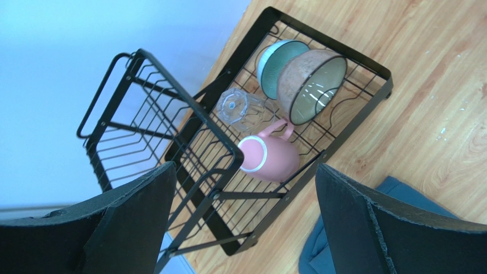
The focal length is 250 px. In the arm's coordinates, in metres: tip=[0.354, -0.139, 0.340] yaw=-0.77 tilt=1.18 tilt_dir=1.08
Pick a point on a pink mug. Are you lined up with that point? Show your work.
Pink mug: at (271, 157)
Spot straight below the gripper: (355, 187)
Offset right in the picture ≈ -0.091 m
Offset up in the picture ≈ 0.042 m
Picture right, in the arm's axes = (cos(yaw), sin(yaw)) = (cos(-0.77), sin(-0.77)) = (0.718, -0.696)
Picture up, in the arm's axes = (-sin(yaw), cos(yaw)) = (0.696, 0.718)
Move = offset right × picture right + offset up × picture up = -0.091 × (0.718, -0.696) + 0.042 × (0.696, 0.718) = (-0.036, 0.093) m
Goal = tip + move = (0.354, -0.139) + (-0.036, 0.093) = (0.318, -0.046) m
Distance to move = √((-0.036)² + 0.093²) = 0.100 m
Lined up (within 0.02 m)? 0.100 ≥ 0.02, so no
